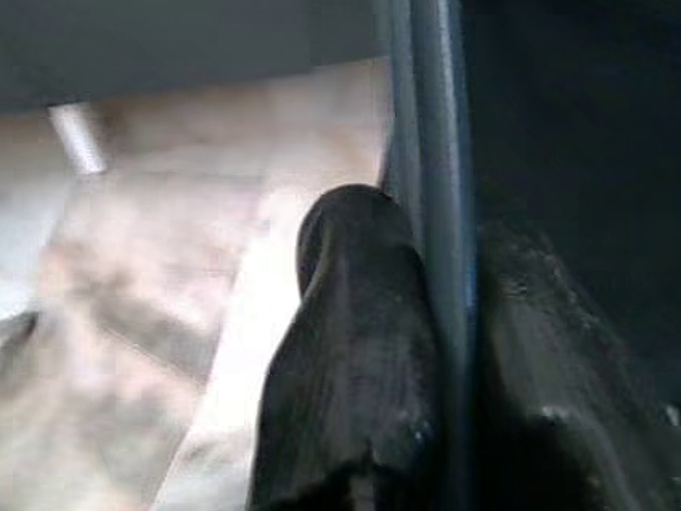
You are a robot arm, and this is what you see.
The surface at 246,217 has a depth from the camera of 99.0 cm.
The surface at 423,61 sits 7.1 cm from the camera.
Seen from the camera, the surface at 228,179 lies at a depth of 104.1 cm.
The range offset of the surface at 52,354 beyond the surface at 420,306 is 81.5 cm.
The depth of the surface at 103,237 is 99.3 cm.
